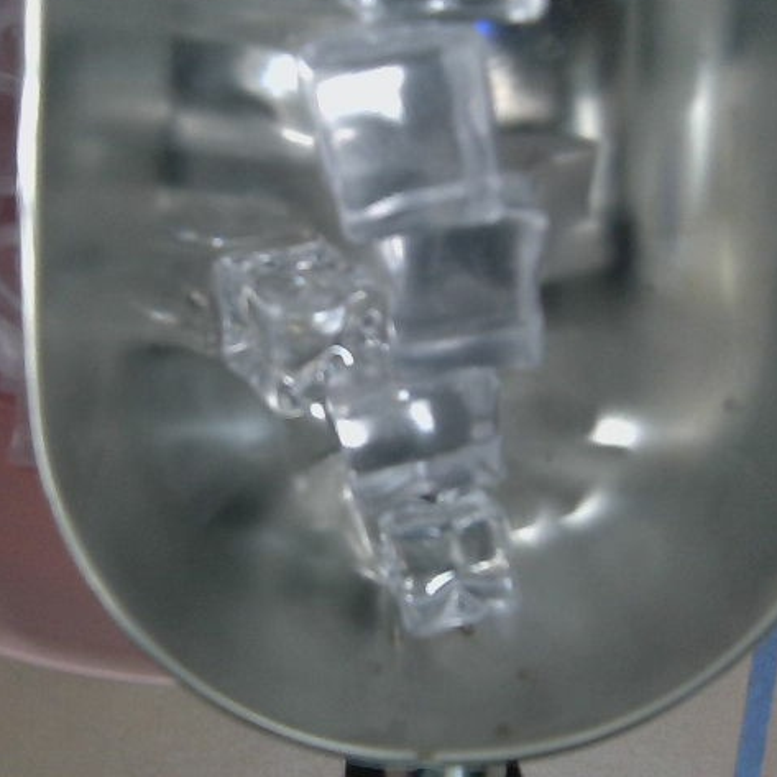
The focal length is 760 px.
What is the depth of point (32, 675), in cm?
21.4
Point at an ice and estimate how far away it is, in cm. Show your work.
Position in the image: (399, 104)
Opposite edges: (390, 26), (411, 229)
Apparent size = sqrt((411 - 390)^2 + (229 - 26)^2) = 204 px
True size ≈ 2.5 cm
Distance = focal length * true size / apparent size = 760 * 2.5 / 204 = 9.3 cm
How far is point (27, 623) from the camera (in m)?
0.113
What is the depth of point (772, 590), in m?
0.090
